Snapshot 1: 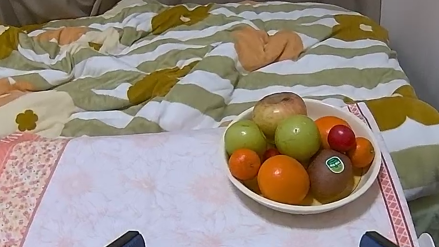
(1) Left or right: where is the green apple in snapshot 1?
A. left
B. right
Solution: B. right
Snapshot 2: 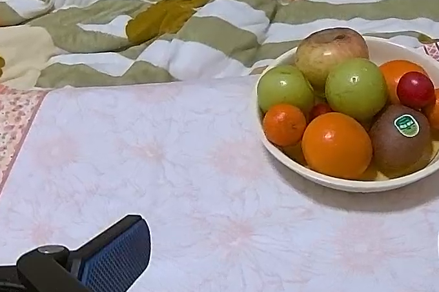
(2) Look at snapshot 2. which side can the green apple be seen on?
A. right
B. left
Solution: A. right
